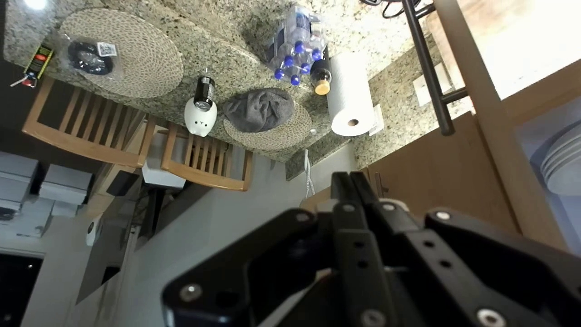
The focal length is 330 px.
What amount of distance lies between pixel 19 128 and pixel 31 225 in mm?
1083

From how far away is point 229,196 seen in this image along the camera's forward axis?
2.122 metres

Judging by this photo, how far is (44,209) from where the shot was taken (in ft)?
10.983

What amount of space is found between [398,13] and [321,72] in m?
0.319

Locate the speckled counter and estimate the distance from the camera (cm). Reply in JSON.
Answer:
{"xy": [217, 49], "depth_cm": 109.1}

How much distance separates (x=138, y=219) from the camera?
3141 millimetres

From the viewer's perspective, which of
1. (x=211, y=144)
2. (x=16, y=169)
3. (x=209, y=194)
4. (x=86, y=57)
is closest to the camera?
(x=86, y=57)

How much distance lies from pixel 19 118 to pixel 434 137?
312.1 cm

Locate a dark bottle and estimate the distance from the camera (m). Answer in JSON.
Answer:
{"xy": [321, 68], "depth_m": 1.106}

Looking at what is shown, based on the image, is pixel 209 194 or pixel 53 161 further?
pixel 53 161

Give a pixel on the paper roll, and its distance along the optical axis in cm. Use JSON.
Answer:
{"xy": [352, 90], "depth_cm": 116.1}

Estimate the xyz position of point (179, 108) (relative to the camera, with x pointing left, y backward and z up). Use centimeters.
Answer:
(44.7, -132.0, 22.0)

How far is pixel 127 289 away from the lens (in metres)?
3.122

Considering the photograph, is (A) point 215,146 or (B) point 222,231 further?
(B) point 222,231

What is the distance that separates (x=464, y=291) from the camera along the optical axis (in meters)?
0.076

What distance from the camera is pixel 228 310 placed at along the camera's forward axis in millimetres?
86

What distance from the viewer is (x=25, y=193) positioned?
301.8 centimetres

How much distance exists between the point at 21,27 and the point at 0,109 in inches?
82.39

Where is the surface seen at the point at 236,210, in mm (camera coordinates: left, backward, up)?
(339, -1999, -278)

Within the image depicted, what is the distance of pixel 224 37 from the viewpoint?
1.088 m
